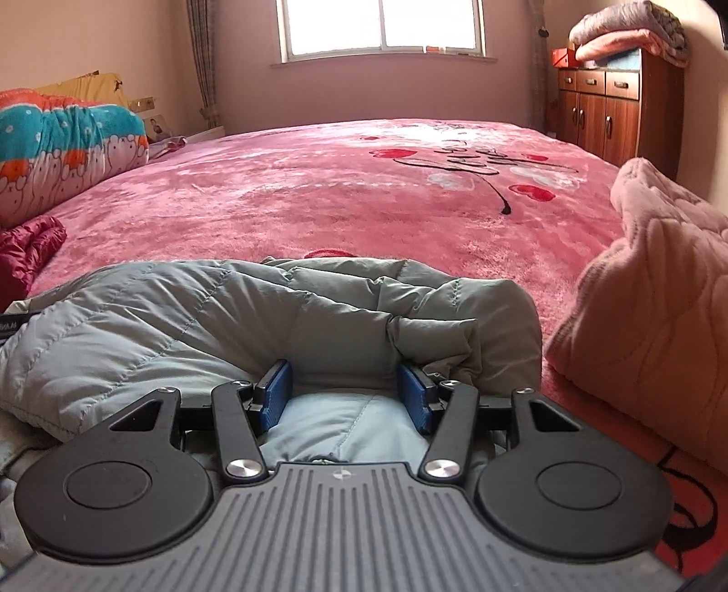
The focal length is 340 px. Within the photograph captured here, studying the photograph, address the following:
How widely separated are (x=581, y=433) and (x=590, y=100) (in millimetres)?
1766

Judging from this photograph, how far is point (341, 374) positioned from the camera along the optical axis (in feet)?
0.396

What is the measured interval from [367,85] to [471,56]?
0.676 m

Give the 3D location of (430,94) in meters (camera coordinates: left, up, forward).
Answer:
(-0.394, 1.261, 1.782)

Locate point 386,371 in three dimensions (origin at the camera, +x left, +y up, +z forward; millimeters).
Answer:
(-7, -25, 120)

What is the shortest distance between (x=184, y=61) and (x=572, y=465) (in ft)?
8.765

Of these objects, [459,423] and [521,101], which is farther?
[521,101]

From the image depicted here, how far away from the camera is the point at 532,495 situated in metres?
0.050

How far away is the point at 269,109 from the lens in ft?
6.326

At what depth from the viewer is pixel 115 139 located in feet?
2.610

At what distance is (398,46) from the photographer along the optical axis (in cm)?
164.6

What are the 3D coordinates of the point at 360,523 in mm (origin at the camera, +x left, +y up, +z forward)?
(1, -37, 48)

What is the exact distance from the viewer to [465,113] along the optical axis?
1.809m

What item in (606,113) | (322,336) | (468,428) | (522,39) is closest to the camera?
(468,428)

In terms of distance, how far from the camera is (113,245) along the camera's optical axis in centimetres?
26.2

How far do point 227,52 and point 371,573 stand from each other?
257.1 centimetres

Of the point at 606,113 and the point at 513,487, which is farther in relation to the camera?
the point at 606,113

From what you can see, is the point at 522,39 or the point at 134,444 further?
the point at 522,39

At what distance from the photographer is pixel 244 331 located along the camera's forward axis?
0.123m

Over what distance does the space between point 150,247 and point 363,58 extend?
205.9 cm

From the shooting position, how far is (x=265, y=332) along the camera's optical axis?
12.3 cm

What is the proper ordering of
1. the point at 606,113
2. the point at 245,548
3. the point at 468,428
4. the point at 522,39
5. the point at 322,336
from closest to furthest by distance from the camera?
the point at 245,548 < the point at 468,428 < the point at 322,336 < the point at 606,113 < the point at 522,39

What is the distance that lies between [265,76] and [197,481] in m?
2.382
